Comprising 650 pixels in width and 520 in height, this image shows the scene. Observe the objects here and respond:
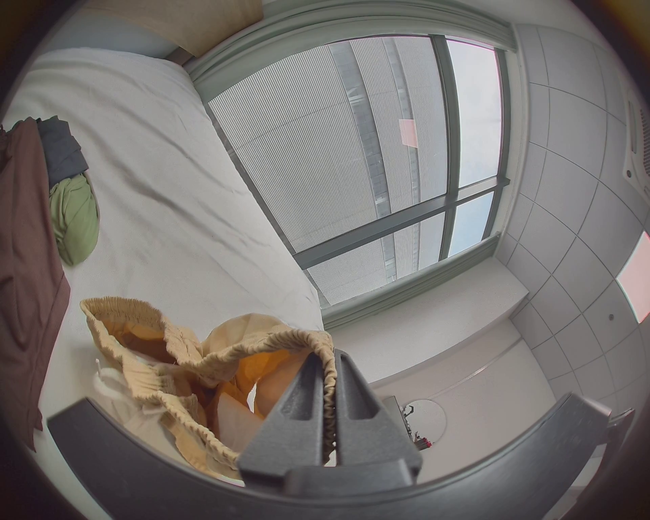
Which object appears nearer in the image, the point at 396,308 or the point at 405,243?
the point at 405,243

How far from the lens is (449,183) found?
141.5 centimetres

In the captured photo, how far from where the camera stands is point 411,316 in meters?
2.002

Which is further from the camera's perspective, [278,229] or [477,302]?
[477,302]

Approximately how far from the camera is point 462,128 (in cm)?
105.7

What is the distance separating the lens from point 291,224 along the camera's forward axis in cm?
137.3

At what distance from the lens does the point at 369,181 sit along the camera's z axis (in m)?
1.280

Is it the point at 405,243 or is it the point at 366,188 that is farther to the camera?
the point at 405,243

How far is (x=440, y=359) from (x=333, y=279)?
179.0 cm

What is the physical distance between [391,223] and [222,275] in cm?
139.2

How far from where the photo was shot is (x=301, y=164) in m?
1.087

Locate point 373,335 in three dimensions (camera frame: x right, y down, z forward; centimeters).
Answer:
(59.9, 91.5, 200.1)

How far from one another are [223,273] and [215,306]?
0.123 meters

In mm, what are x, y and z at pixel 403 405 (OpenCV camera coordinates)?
(1043, 1923, 1791)

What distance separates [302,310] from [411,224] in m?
1.192

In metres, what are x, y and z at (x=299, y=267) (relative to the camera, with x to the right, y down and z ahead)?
(-0.214, 0.060, 1.445)

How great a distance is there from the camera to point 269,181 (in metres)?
1.108

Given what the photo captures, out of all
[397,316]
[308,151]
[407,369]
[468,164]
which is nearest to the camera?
[308,151]

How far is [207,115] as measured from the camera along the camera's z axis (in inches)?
25.34

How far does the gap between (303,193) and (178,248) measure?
101.8cm

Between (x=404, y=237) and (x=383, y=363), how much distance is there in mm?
1405

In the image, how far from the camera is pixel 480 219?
1.795 metres

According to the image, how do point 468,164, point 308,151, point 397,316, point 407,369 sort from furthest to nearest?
point 397,316 > point 407,369 > point 468,164 > point 308,151
